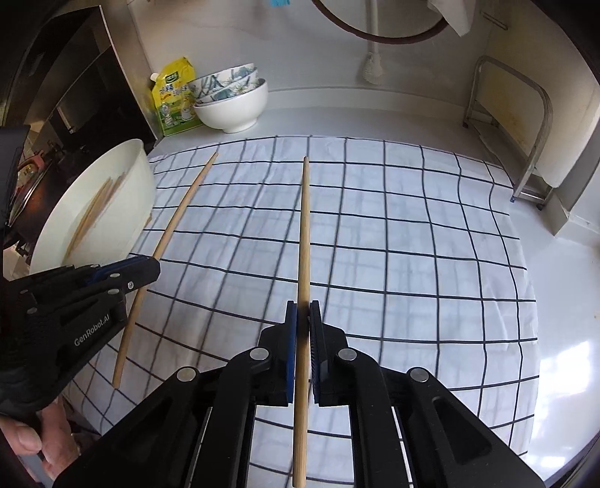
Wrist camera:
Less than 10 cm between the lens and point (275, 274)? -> No
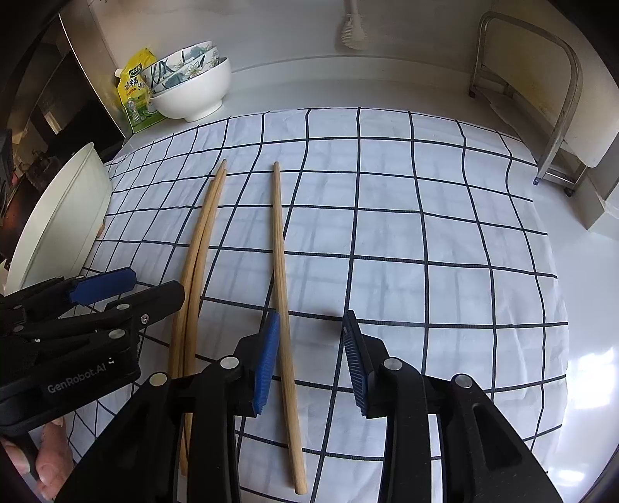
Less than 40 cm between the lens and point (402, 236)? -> Yes
